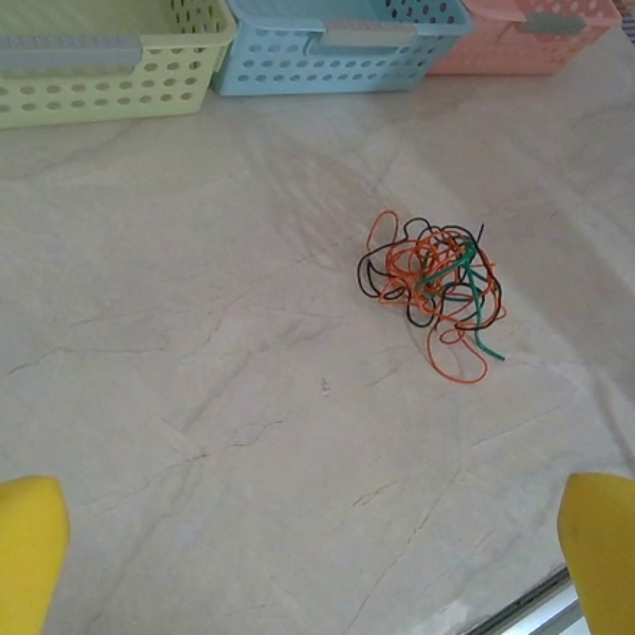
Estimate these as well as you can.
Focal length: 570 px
Q: Suppose the left side of the image were blacked out. Would the dimpled grey grip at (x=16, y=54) be hidden?
A: Yes.
Q: If the dimpled grey grip slid sideways at a constant speed, which way, right or left, would get it out of the photo sooner?
A: Left.
